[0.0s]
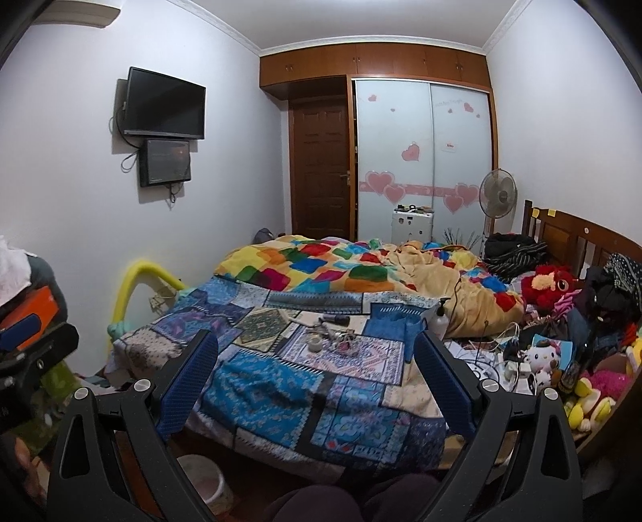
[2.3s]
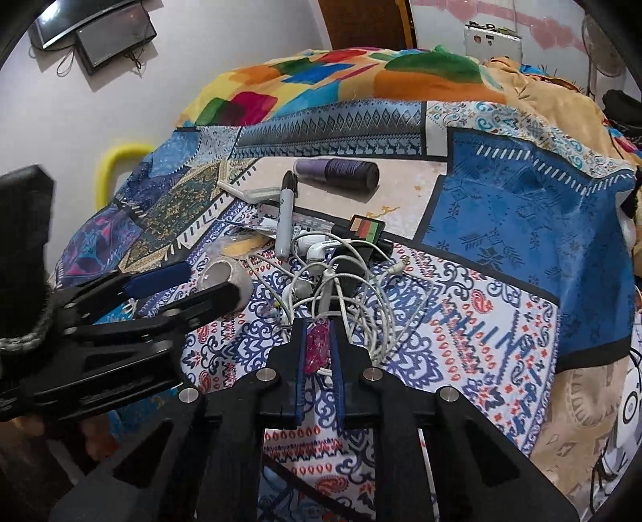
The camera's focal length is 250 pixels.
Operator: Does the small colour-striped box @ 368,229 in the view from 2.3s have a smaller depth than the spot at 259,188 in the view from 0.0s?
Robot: Yes.
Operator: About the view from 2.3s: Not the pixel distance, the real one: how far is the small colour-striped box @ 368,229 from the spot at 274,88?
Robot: 1.7 ft.
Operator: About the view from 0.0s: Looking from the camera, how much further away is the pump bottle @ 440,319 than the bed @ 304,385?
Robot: 0.6 ft.
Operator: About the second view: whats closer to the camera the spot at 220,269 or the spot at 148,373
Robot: The spot at 148,373.
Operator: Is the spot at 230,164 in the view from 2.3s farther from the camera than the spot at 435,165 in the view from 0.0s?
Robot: No.
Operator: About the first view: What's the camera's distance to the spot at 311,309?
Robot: 3.0 ft.
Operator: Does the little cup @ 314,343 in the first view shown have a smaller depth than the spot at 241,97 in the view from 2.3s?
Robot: No.
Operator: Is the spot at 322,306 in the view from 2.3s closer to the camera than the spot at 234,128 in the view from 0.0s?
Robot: Yes.
